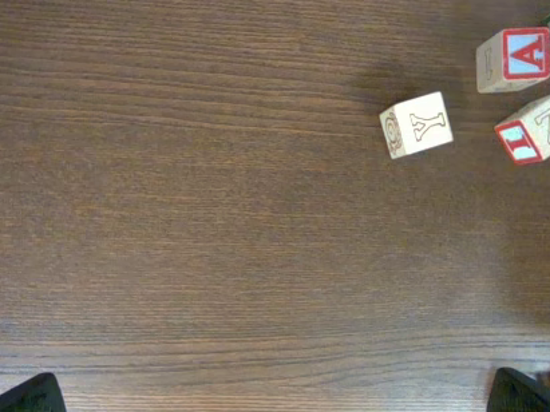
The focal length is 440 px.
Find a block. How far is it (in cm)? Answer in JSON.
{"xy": [416, 125], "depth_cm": 25.6}
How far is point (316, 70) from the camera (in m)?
0.280
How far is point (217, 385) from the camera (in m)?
0.292
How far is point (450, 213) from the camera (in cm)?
29.3
